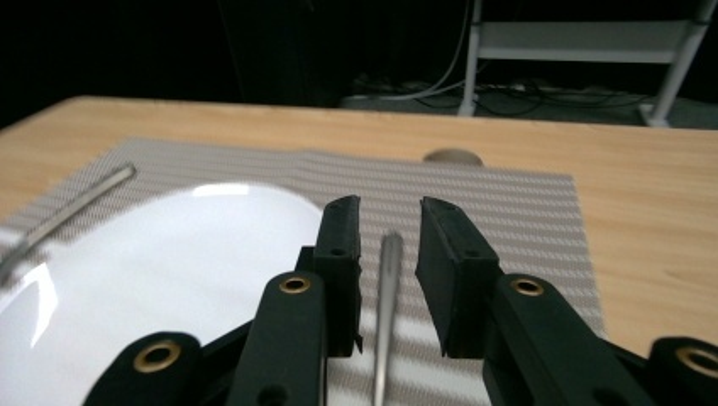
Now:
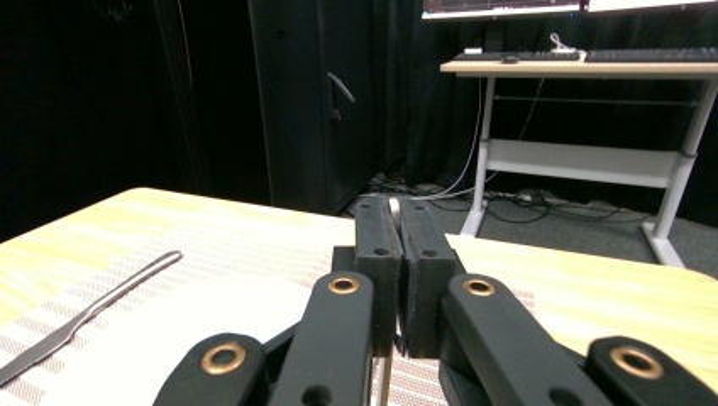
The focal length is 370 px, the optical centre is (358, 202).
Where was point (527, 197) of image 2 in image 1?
[520, 87]
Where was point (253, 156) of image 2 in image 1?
[218, 62]
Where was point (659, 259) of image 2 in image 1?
hidden
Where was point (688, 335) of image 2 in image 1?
out of view
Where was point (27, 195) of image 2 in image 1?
out of view
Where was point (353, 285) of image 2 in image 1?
on the gripper
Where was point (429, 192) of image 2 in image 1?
[415, 89]
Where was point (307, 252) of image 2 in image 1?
[288, 152]
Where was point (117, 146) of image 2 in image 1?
[55, 59]
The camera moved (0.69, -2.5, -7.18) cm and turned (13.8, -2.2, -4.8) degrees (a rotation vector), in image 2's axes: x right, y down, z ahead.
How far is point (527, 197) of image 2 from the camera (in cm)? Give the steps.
Same point in image 1: (520, 87)
Lens distortion: small
With the camera's turn undone = (520, 87) rotated by (-13.8, 2.2, 4.8) degrees = (536, 192)
Disparity in x = 536 - 527 = 9 px, too small to triangulate
Depth by eye ≈ 189.6 cm
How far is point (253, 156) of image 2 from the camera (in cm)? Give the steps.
Same point in image 1: (218, 62)
Lens distortion: small
With the camera's turn undone = (218, 62) rotated by (-13.8, 2.2, 4.8) degrees = (250, 148)
Disparity in y = 148 - 156 = -8 px, too small to triangulate
Depth by eye ≈ 152.7 cm
